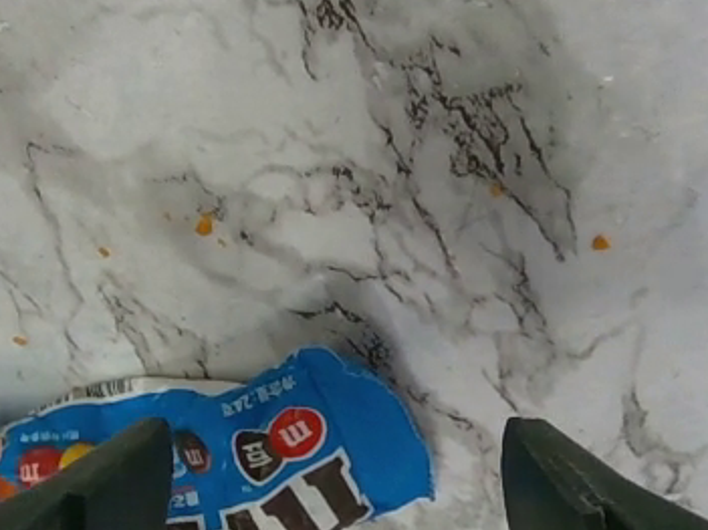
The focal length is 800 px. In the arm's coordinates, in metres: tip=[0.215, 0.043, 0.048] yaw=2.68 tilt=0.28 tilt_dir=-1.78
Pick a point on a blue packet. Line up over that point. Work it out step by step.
Blue packet: pixel (291, 458)
Where the gripper would land: (350, 323)
Error right in the image ≈ -0.012 m
Error up in the image ≈ -0.023 m
Image right, in the arm's axes = (cos(yaw), sin(yaw)) = (cos(2.68), sin(2.68)) = (-0.895, 0.445)
Image up, in the arm's axes = (-sin(yaw), cos(yaw)) = (-0.445, -0.895)
Move = error right · image right + error up · image up = -0.012 · (-0.895, 0.445) + (-0.023) · (-0.445, -0.895) = (0.021, 0.015) m
New position = tip + move = (0.215, 0.043) + (0.021, 0.015) = (0.236, 0.058) m
Distance to move = √(0.021² + 0.015²) = 0.026 m
Lined up to begin with (within 0.02 m)? 0.026 ≥ 0.02, so no
